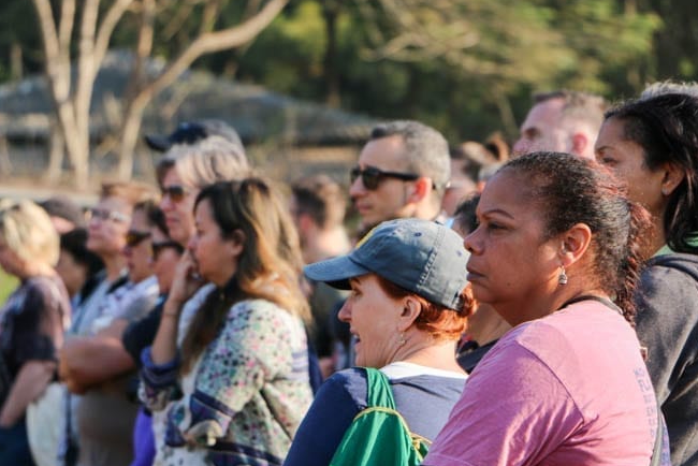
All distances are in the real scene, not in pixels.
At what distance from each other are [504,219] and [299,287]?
12.9ft

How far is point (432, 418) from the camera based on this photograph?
485cm

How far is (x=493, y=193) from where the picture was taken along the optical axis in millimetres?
4432

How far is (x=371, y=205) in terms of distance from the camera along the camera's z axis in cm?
931

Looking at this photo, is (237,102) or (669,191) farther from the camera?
(237,102)

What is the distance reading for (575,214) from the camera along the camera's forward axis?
14.2 ft

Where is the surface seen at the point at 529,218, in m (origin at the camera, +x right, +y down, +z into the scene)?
(0.36, -0.03, 4.33)

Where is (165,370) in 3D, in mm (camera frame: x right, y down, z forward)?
(-699, 527, 8216)

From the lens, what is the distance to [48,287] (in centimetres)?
1156

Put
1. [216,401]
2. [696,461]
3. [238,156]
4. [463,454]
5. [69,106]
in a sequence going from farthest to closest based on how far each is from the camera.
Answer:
1. [69,106]
2. [238,156]
3. [216,401]
4. [696,461]
5. [463,454]

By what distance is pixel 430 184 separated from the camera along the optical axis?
9312 mm

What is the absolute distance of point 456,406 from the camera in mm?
3934

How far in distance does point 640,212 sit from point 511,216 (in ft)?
1.16

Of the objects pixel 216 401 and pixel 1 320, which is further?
pixel 1 320

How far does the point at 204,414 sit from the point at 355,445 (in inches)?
113

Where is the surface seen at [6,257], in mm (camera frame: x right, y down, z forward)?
(-1882, 133, 11844)

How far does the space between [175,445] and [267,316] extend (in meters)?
0.58

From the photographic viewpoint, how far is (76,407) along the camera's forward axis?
33.9 feet

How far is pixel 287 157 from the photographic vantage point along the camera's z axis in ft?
146

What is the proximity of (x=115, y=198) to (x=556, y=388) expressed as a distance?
823 centimetres

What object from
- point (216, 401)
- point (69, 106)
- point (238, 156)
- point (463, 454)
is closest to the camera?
point (463, 454)

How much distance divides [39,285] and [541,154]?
736 centimetres

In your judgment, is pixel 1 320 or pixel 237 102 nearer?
pixel 1 320
